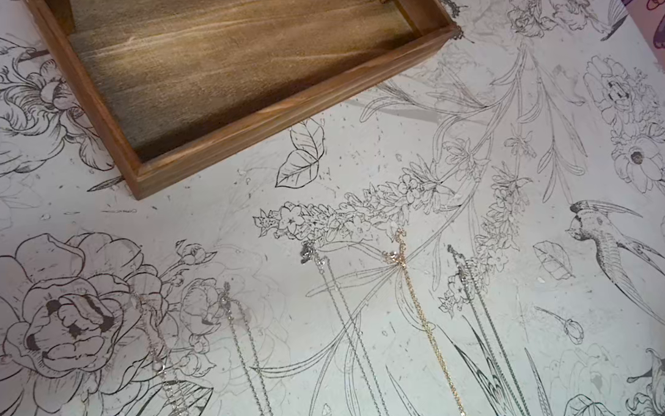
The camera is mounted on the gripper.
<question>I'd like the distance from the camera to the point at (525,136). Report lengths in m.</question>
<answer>In this image, the depth of the point at (525,136) is roughly 0.421 meters.</answer>
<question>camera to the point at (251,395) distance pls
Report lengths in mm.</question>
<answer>The distance between the lens and the point at (251,395) is 248 millimeters.</answer>
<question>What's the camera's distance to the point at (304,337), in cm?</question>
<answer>The range from the camera to the point at (304,337) is 27.2 centimeters.</answer>
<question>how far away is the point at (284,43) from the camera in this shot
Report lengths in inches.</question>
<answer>Looking through the camera, the point at (284,43) is about 13.4 inches away.</answer>
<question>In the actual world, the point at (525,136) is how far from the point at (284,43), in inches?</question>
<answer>A string stretched from the point at (525,136) to the point at (284,43) would measure 10.1 inches.</answer>
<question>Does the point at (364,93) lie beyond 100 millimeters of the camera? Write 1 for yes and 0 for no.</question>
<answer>1</answer>
